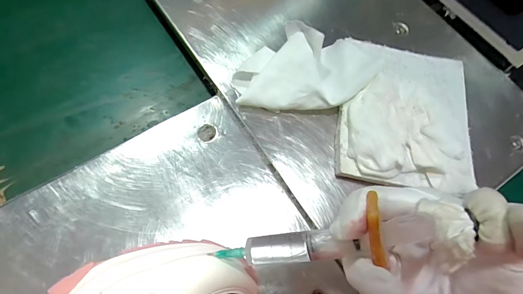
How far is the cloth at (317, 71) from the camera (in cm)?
32.1
